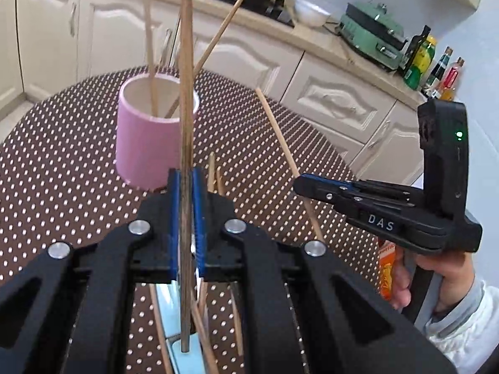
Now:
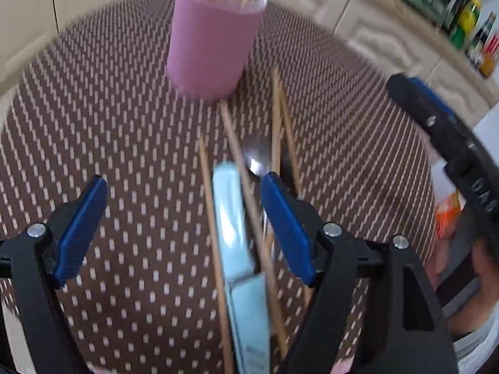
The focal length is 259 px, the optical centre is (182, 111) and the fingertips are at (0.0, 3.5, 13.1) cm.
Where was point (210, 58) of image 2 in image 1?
[147, 158]
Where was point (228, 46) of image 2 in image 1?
[161, 148]
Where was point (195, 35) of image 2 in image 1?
[133, 141]
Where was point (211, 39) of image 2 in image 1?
[146, 144]
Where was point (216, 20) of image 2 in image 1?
[150, 129]
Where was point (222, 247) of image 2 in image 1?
[162, 311]
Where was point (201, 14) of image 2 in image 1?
[138, 125]
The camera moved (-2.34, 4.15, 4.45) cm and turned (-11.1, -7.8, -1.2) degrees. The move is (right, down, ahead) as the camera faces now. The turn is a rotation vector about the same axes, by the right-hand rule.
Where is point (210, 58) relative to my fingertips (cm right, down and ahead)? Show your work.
Same point in image 1: (147, 158)
Lens distortion: small
Without the rotation = (147, 158) rotated by (11.1, 7.8, 1.2) degrees = (182, 107)
Parallax in y = 107 - 58 = 49 px
Pixels from centre = 107 - 111 = -4 px
Depth = (focal length · move down - pixels from centre · move ahead) / parallax = (259 · 4.15 - (-4) · 4.45) / 49 = (1074.85 - (-17.8)) / 49 = 1092.65 / 49 = 22.3 cm
Right of the camera = (x - centre x) · depth / focal length = (210 - 182) · 22.3 / 259 = 2.4 cm
Down from the camera = (y - centre y) · depth / focal length = (58 - 111) · 22.3 / 259 = -4.6 cm
Offset = (right, down, depth) - fingertips = (2.4, -4.6, 22.3) - (0.0, 3.5, 13.1) = (2.4, -8.1, 9.2) cm
Between the fingers? no
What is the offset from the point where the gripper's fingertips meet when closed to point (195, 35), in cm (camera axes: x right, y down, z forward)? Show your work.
Same point in image 1: (133, 141)
Lens distortion: small
Without the rotation = (133, 141) rotated by (11.1, 7.8, 1.2) degrees = (169, 90)
Parallax in y = 90 - 35 = 55 px
Pixels from centre = 90 - 111 = -21 px
Depth = (focal length · move down - pixels from centre · move ahead) / parallax = (259 · 4.15 - (-21) · 4.45) / 55 = (1074.85 - (-93.45)) / 55 = 1168.3 / 55 = 21.2 cm
Right of the camera ≈ 1.1 cm
Down from the camera ≈ -6.4 cm
Offset = (right, down, depth) - fingertips = (1.1, -6.4, 21.2) - (0.0, 3.5, 13.1) = (1.1, -9.9, 8.1) cm
Between the fingers? no
